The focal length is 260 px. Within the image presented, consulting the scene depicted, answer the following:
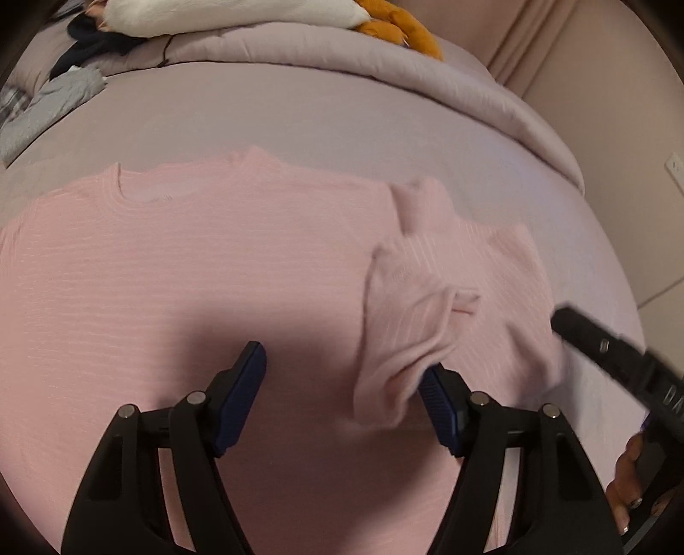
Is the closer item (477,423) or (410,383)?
(477,423)

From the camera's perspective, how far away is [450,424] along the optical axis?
0.07m

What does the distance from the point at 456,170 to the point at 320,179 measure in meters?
0.17

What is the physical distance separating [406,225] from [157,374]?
0.17 meters

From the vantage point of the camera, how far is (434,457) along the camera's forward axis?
108 mm

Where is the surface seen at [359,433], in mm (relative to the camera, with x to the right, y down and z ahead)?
(8, 72, 108)

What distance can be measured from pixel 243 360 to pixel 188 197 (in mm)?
116

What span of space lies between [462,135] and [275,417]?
42.0 cm

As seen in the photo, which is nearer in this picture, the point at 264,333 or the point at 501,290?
the point at 264,333

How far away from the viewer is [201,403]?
0.07 meters

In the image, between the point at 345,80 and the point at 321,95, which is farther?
the point at 345,80

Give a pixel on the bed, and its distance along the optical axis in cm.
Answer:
[342,128], 23.8 cm

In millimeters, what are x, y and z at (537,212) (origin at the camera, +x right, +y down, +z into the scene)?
(270, -92, 282)

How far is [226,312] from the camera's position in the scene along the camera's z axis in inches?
4.65

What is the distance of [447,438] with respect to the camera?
0.209ft

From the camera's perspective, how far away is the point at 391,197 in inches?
7.49

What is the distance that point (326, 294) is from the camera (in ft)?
0.45

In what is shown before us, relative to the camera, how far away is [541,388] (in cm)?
13.8
